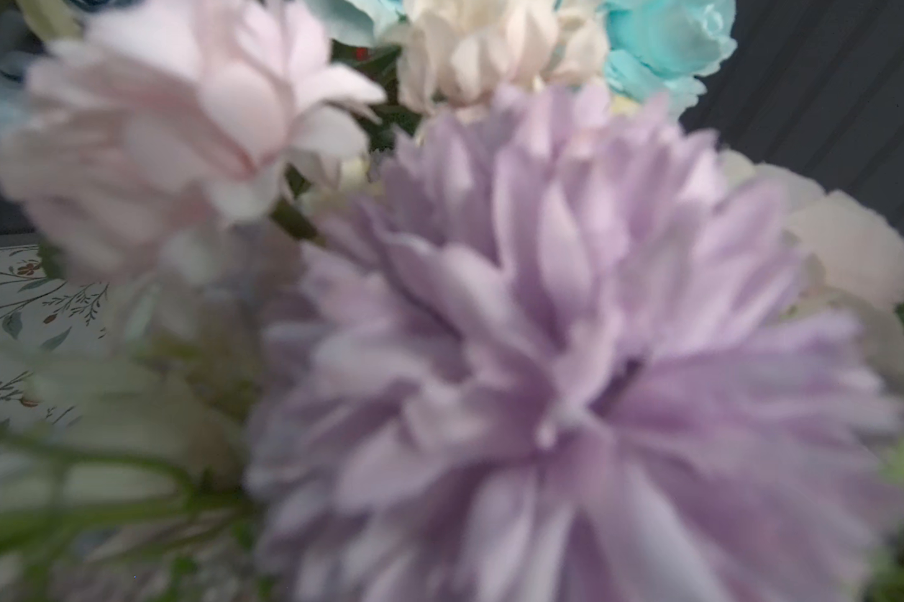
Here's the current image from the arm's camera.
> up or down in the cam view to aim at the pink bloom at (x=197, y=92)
Up.
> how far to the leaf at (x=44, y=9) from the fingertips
12.7 cm.
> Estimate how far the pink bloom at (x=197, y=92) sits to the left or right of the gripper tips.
3.5 cm to the left.
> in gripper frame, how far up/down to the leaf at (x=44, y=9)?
8.9 cm up.
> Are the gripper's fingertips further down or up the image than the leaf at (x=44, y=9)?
Down.
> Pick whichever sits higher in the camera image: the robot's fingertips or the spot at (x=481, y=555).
The robot's fingertips.
